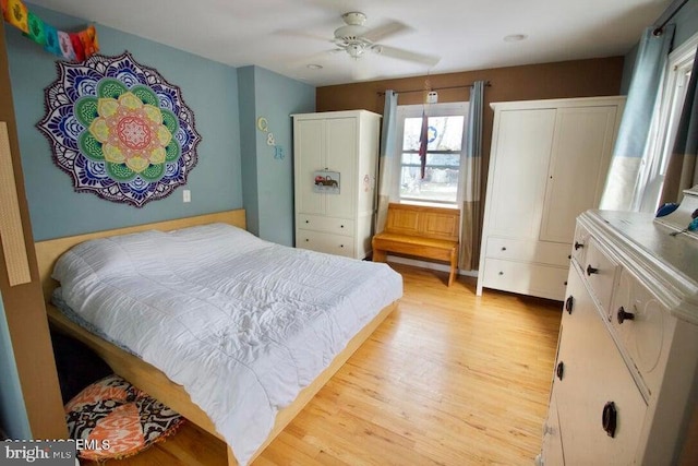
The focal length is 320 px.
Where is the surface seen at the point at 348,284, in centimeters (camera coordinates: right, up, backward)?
(0, -39, -245)

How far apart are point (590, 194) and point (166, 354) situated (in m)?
3.52

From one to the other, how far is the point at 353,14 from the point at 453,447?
2.70 metres

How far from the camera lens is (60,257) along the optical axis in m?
2.42

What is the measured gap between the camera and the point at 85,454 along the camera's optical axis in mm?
1521

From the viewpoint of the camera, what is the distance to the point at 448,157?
410 cm

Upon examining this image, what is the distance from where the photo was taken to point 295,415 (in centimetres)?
182

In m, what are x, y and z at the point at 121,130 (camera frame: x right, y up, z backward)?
(-1.90, 0.85, -2.71)

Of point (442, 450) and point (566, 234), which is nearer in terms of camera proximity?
point (442, 450)

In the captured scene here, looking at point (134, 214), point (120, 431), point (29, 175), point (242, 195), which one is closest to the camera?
point (120, 431)

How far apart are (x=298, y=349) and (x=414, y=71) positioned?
340 centimetres

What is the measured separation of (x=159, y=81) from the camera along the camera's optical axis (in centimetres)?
294

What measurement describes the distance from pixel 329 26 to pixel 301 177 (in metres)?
2.05

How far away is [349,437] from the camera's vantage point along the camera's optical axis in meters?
1.73

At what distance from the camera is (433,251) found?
382 centimetres

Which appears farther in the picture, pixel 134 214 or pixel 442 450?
pixel 134 214

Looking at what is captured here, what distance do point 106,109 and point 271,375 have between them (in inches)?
99.3

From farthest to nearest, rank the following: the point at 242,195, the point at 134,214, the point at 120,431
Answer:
the point at 242,195 > the point at 134,214 > the point at 120,431

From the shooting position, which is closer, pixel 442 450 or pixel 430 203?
pixel 442 450

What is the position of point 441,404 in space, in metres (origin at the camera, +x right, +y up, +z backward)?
(0.56, -1.04, -1.97)

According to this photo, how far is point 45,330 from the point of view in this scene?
1.40 metres

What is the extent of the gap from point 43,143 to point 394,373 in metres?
2.96

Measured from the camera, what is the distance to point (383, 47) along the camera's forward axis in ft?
8.25
